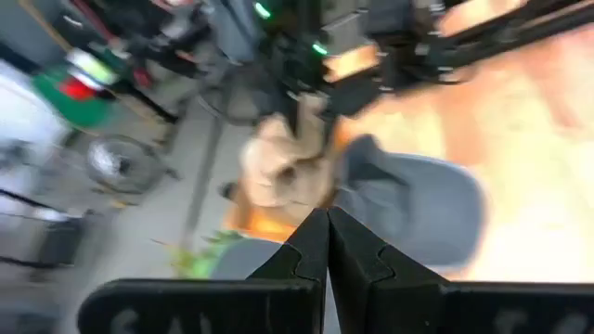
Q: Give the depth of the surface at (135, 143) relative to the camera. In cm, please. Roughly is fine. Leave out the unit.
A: 245
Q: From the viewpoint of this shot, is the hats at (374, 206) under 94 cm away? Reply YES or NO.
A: YES
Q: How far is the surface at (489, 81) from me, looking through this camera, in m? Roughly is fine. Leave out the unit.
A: 0.50
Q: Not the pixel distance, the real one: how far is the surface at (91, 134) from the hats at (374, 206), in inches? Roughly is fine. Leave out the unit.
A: 201
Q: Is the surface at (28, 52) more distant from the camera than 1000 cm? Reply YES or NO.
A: NO
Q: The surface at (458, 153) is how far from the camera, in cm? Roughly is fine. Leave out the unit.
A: 46
